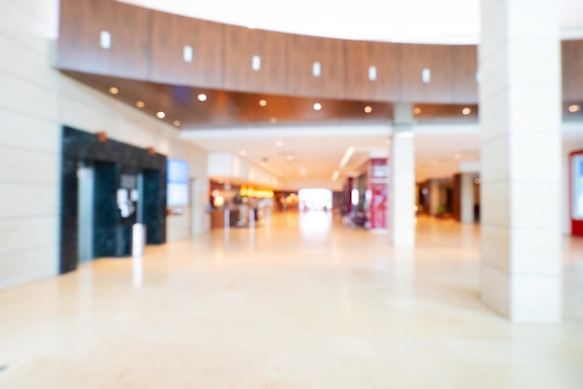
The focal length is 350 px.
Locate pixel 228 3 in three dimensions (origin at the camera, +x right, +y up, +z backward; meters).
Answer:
(-1.93, 5.86, -10.60)

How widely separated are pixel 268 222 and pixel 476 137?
12230 mm

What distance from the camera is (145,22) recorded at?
6.31 metres

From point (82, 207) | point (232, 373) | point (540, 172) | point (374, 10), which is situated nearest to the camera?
point (232, 373)

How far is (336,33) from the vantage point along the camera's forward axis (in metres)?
11.5

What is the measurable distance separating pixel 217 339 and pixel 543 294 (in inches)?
144

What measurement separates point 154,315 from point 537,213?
15.2 feet

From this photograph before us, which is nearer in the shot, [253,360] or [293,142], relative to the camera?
[253,360]

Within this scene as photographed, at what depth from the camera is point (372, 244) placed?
10.8m

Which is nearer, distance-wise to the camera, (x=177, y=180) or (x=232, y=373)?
(x=232, y=373)

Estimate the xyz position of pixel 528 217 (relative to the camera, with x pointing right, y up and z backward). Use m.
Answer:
(2.71, -0.27, -3.95)

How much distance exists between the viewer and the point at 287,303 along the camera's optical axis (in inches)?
182

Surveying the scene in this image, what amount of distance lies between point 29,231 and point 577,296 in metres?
8.54

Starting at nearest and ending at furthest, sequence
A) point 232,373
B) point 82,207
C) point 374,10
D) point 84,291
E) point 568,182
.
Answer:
point 232,373 → point 84,291 → point 82,207 → point 374,10 → point 568,182

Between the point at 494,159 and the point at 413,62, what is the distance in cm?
436

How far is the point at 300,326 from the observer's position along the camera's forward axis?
3762 millimetres

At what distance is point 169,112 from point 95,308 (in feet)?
19.8

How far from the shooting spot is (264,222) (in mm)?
20672

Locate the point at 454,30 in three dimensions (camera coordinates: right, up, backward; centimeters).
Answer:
(510, 515, -1084)

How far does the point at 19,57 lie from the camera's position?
5441 millimetres

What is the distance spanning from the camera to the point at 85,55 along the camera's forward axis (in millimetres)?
6023

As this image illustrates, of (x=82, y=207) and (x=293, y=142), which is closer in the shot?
(x=82, y=207)

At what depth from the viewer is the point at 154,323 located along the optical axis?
3869 mm
